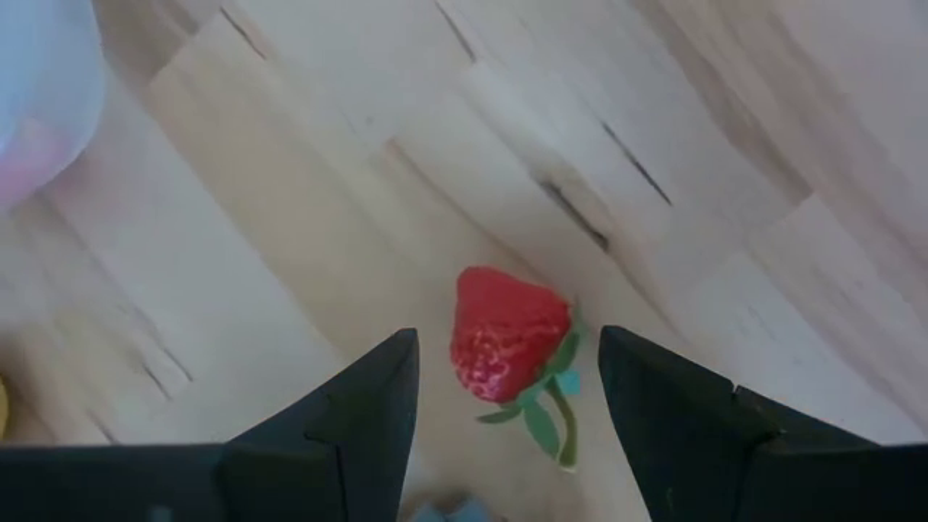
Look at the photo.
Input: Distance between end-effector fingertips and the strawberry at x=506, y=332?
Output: Around 0.5 centimeters
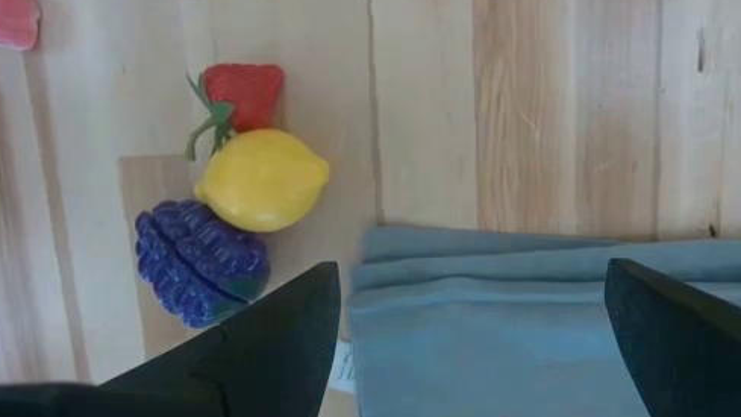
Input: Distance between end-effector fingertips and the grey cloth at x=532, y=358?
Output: Around 12.9 centimeters
